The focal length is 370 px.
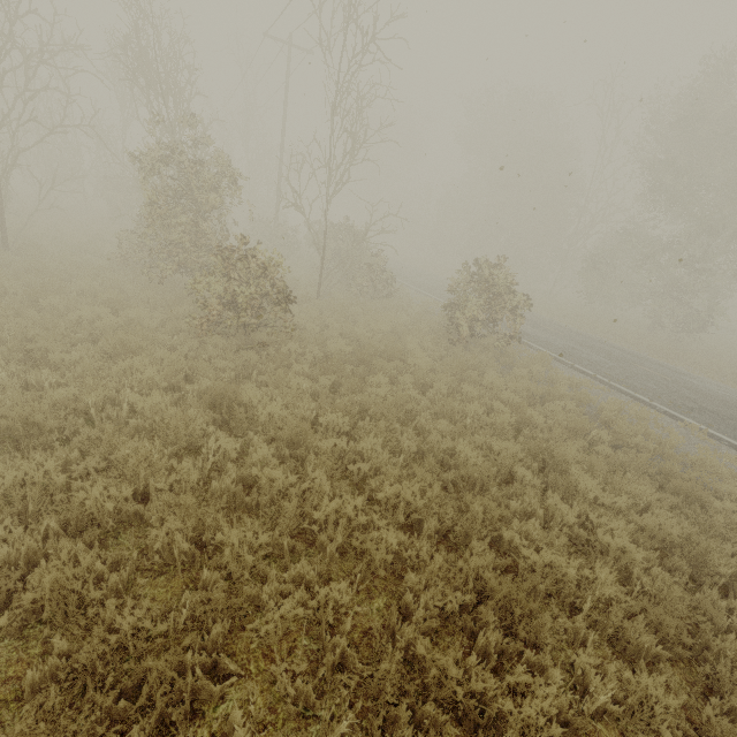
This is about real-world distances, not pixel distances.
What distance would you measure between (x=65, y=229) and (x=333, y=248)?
501 inches

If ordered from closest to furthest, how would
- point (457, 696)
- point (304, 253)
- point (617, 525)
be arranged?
point (457, 696) < point (617, 525) < point (304, 253)

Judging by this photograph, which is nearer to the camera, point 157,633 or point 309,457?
point 157,633

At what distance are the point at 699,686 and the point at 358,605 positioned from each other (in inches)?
149

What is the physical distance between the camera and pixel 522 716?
296cm

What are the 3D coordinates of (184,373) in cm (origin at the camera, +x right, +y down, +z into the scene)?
(-364, 10, 730)

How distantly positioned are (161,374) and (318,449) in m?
3.38

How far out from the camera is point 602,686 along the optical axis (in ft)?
11.3

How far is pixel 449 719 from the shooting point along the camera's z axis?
3268 mm

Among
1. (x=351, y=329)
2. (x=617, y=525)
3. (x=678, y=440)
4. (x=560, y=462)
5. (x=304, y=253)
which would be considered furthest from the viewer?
(x=304, y=253)

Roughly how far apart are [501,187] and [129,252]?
3178 centimetres

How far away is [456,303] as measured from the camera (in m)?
13.3

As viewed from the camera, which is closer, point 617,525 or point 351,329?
point 617,525

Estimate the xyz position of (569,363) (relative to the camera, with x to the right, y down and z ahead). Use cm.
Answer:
(764, -20, 1401)

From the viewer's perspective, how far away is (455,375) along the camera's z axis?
10.3 m

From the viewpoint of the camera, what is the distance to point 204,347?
8852 millimetres

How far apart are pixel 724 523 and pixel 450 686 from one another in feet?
20.9

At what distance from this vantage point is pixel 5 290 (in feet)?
30.7

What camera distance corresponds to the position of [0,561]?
3482 millimetres

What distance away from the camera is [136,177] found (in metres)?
14.5

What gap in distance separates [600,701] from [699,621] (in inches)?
97.8

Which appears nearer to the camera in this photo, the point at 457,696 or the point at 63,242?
the point at 457,696

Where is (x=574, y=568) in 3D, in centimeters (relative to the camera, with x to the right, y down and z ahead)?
(249, 242, 447)
